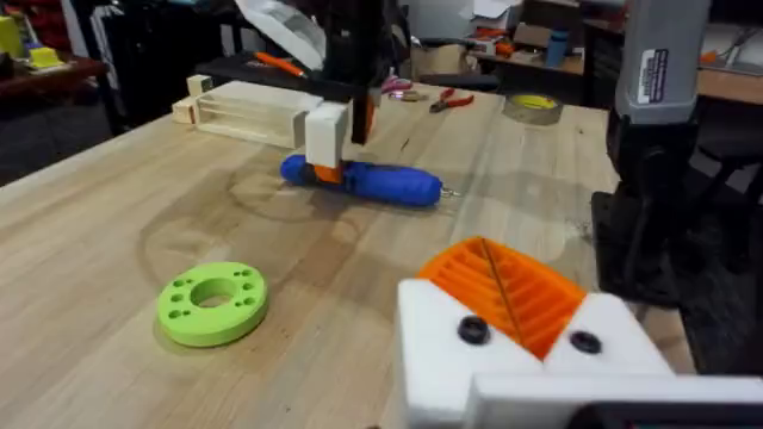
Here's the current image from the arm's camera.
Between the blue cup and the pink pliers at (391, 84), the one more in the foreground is the pink pliers.
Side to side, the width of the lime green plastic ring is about 3.4in.
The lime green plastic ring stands 0.8in high.
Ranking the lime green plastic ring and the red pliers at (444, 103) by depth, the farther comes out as the red pliers.
